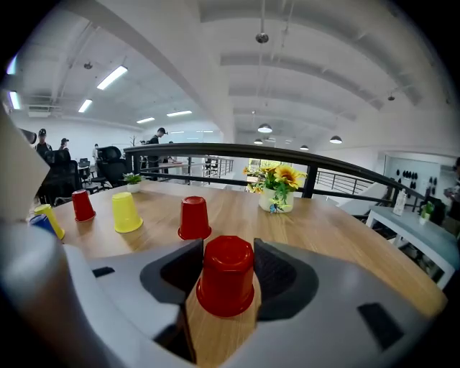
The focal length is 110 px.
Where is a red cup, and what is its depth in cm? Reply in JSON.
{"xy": [194, 211], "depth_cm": 19.4}
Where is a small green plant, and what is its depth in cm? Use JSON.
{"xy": [130, 178], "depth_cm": 39.0}
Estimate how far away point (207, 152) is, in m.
0.667
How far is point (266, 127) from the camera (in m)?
3.385
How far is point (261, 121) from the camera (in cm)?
503.5
